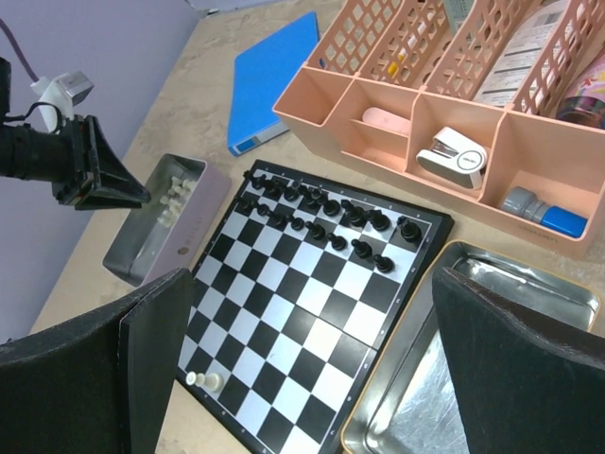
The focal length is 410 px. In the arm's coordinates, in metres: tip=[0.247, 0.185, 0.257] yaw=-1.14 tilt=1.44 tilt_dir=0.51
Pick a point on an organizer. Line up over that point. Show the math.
Organizer: pixel (389, 61)
Where the gripper would land: (465, 379)
Gap right in the picture ~ -0.009 m
Gap up in the picture ~ 0.325 m
Picture right, in the arm's axes = (cos(yaw), sin(yaw)) = (cos(-1.14), sin(-1.14)) = (0.418, -0.909)
Picture up, in the arm's axes = (-sin(yaw), cos(yaw)) = (0.909, 0.418)
Move = gap right * picture right + gap up * picture up = -0.009 * (0.418, -0.909) + 0.325 * (0.909, 0.418) = (0.292, 0.144) m
Target = tip + move = (0.247, 0.185) + (0.292, 0.144) = (0.539, 0.329) m
Length of the move = sqrt(0.292**2 + 0.144**2) = 0.326 m
Already lined up (within 0.02 m)? 0.326 >= 0.02, so no
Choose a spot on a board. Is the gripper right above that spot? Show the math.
Board: pixel (298, 302)
Where the gripper would land: (465, 379)
Gap right in the picture ~ -0.150 m
Gap up in the picture ~ 0.090 m
Picture right, in the arm's axes = (cos(yaw), sin(yaw)) = (cos(-1.14), sin(-1.14)) = (0.418, -0.909)
Picture up, in the arm's axes = (-sin(yaw), cos(yaw)) = (0.909, 0.418)
Move = gap right * picture right + gap up * picture up = -0.150 * (0.418, -0.909) + 0.090 * (0.909, 0.418) = (0.019, 0.174) m
Target = tip + move = (0.247, 0.185) + (0.019, 0.174) = (0.266, 0.359) m
Length of the move = sqrt(0.019**2 + 0.174**2) = 0.175 m
Lined up (within 0.02 m)? 0.175 >= 0.02, so no
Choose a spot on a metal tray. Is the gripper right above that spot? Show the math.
Metal tray: pixel (404, 421)
Where the gripper would land: (465, 379)
Gap right in the picture ~ -0.055 m
Gap up in the picture ~ -0.027 m
Picture right, in the arm's axes = (cos(yaw), sin(yaw)) = (cos(-1.14), sin(-1.14)) = (0.418, -0.909)
Picture up, in the arm's axes = (-sin(yaw), cos(yaw)) = (0.909, 0.418)
Move = gap right * picture right + gap up * picture up = -0.055 * (0.418, -0.909) + (-0.027) * (0.909, 0.418) = (-0.048, 0.039) m
Target = tip + move = (0.247, 0.185) + (-0.048, 0.039) = (0.199, 0.224) m
Length of the move = sqrt((-0.048)**2 + 0.039**2) = 0.062 m
Lined up (within 0.02 m)? 0.062 >= 0.02, so no
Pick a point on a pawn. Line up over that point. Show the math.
Pawn: pixel (337, 240)
Where the gripper would land: (465, 379)
Gap right in the picture ~ -0.100 m
Gap up in the picture ~ 0.145 m
Picture right, in the arm's axes = (cos(yaw), sin(yaw)) = (cos(-1.14), sin(-1.14)) = (0.418, -0.909)
Picture up, in the arm's axes = (-sin(yaw), cos(yaw)) = (0.909, 0.418)
Move = gap right * picture right + gap up * picture up = -0.100 * (0.418, -0.909) + 0.145 * (0.909, 0.418) = (0.090, 0.152) m
Target = tip + move = (0.247, 0.185) + (0.090, 0.152) = (0.337, 0.337) m
Length of the move = sqrt(0.090**2 + 0.152**2) = 0.177 m
Already lined up (within 0.02 m)? 0.177 >= 0.02, so no
